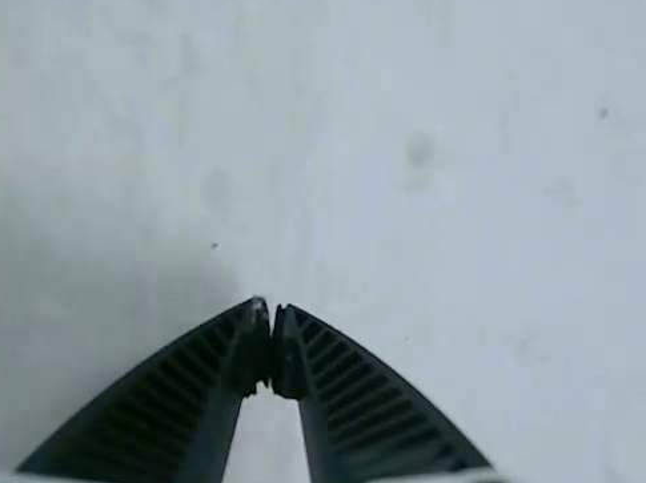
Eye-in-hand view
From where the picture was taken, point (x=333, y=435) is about 94 millimeters away.
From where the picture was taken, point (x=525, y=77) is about 202 millimeters away.
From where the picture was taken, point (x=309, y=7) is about 171 millimeters away.
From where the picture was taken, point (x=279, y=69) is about 170 millimeters away.
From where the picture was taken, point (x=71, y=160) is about 150 millimeters away.
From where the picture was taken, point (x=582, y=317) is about 215 millimeters away.
